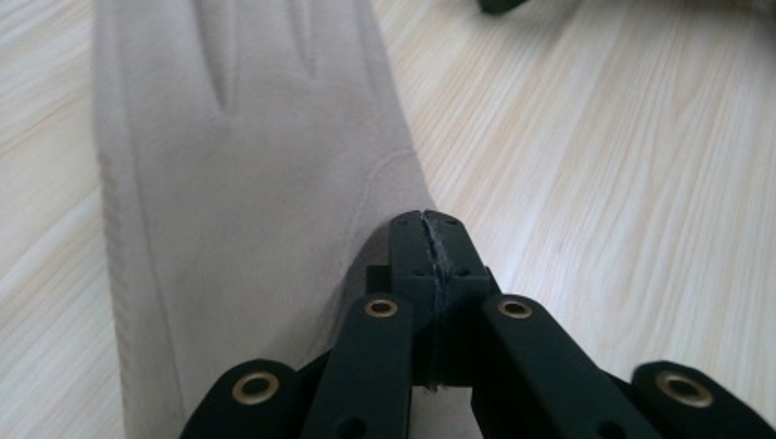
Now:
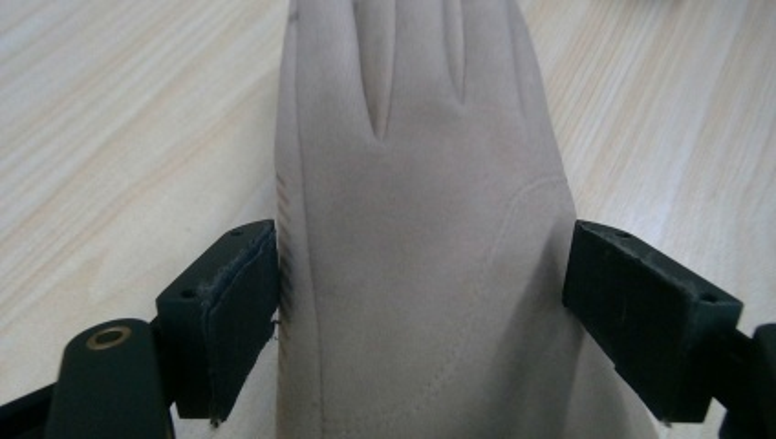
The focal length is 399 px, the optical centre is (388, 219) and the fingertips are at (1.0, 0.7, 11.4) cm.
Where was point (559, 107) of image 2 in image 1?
[426, 143]
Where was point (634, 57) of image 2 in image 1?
[502, 101]
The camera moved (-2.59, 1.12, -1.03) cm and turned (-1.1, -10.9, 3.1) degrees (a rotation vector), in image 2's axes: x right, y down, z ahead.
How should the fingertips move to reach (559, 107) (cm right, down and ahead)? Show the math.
Match in image 1: (426, 143)
Lens distortion: small
Without the rotation = (426, 143) rotated by (1.1, 10.9, -3.1) degrees = (501, 128)
Shift in x = 501 - 559 = -58 px
Pixels from centre = 501 - 388 = 113 px
Depth = (focal length · move right - pixels from centre · move ahead) / shift = (399 · (-2.59) - 113 · (-1.03)) / (-58) = (-1033.41 - (-116.39)) / (-58) = -917.02 / (-58) = 15.8 cm
Right of the camera = (x - centre x) · depth / focal length = (559 - 388) · 15.8 / 399 = 6.8 cm
Down from the camera = (y - centre y) · depth / focal length = (107 - 219) · 15.8 / 399 = -4.4 cm
Offset = (right, down, depth) - fingertips = (6.8, -4.4, 15.8) - (1.0, 0.7, 11.4) = (5.8, -5.1, 4.4) cm
Would the fingertips close on that exact spot? no
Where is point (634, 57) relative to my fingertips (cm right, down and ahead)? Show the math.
Match in image 1: (502, 101)
Lens distortion: small
Without the rotation = (502, 101) rotated by (1.1, 10.9, -3.1) degrees = (583, 75)
Shift in x = 583 - 634 = -51 px
Pixels from centre = 583 - 388 = 195 px
Depth = (focal length · move right - pixels from centre · move ahead) / shift = (399 · (-2.59) - 195 · (-1.03)) / (-51) = (-1033.41 - (-200.85)) / (-51) = -832.56 / (-51) = 16.3 cm
Right of the camera ≈ 10.2 cm
Down from the camera ≈ -6.7 cm
Offset = (right, down, depth) - fingertips = (10.2, -6.7, 16.3) - (1.0, 0.7, 11.4) = (9.2, -7.4, 4.9) cm
Would the fingertips close on that exact spot? no
